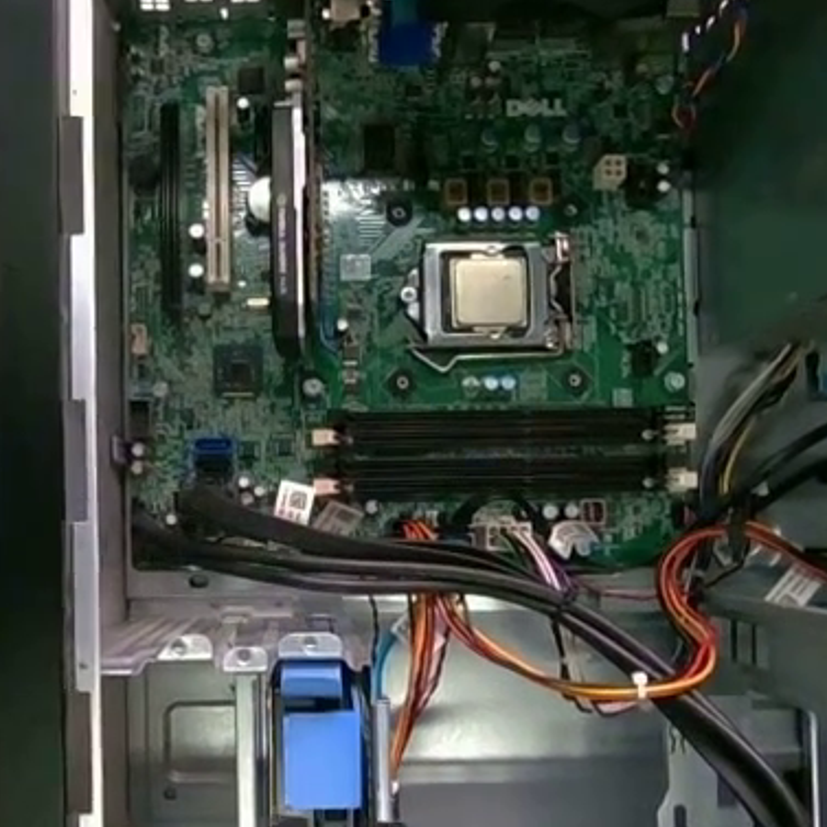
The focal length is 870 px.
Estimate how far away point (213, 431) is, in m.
0.375
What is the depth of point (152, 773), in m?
0.386
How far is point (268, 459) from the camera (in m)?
0.375
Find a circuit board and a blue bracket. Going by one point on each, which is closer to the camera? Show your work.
Circuit board: at (492, 145), depth ≈ 37.5 cm
Blue bracket: at (321, 711), depth ≈ 23.6 cm
Compare the depths: 23.6 < 37.5
Closer to the camera: blue bracket
